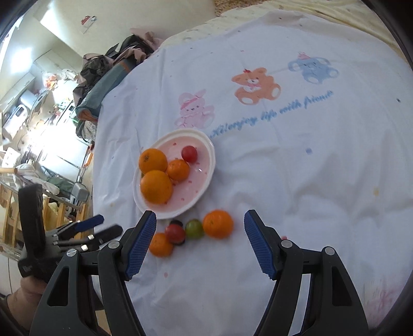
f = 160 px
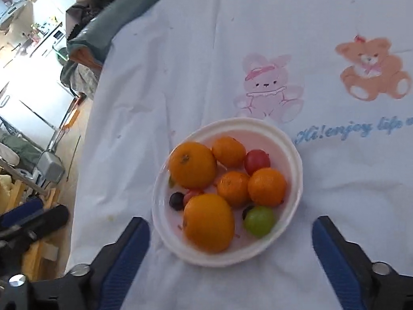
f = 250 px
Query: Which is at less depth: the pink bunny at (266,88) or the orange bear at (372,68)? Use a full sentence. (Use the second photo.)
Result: Comparing the pink bunny at (266,88) and the orange bear at (372,68), the smaller distance from the camera belongs to the orange bear.
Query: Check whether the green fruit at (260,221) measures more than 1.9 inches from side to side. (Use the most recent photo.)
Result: no
